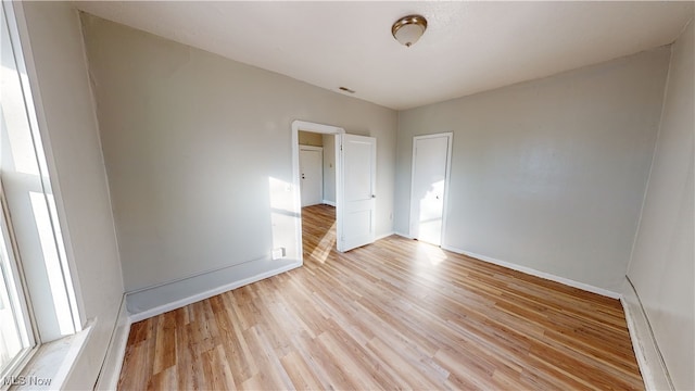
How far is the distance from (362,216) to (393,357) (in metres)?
2.20

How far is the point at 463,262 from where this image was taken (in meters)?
3.00

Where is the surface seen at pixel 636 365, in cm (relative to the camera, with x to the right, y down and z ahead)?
(197, 116, 143)

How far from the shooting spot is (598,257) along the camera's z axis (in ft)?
7.32

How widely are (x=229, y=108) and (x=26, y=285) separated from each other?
1784mm

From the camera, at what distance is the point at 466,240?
3.21m

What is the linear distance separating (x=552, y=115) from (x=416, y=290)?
2.49 meters

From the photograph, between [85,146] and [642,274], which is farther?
[642,274]

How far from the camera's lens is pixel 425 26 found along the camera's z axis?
1541 mm

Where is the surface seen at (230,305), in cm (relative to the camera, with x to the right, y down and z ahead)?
(-114, 108, 206)

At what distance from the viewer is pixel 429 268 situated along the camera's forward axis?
111 inches

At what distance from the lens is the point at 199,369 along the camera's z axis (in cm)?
141

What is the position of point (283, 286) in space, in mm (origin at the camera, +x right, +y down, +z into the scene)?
(-726, 1037, 2408)

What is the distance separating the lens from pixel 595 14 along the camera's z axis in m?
1.44

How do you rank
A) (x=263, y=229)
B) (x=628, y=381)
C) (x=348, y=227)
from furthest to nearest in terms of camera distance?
(x=348, y=227) → (x=263, y=229) → (x=628, y=381)

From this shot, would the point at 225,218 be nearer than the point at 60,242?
No

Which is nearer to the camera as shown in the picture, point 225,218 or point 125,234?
point 125,234

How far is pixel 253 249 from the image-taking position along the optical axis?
2.45m

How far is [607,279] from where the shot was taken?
7.22ft

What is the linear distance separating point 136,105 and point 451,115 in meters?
3.66

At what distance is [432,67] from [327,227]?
11.4ft

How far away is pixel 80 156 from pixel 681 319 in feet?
11.7

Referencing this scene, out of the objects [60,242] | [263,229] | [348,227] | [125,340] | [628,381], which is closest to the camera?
[60,242]
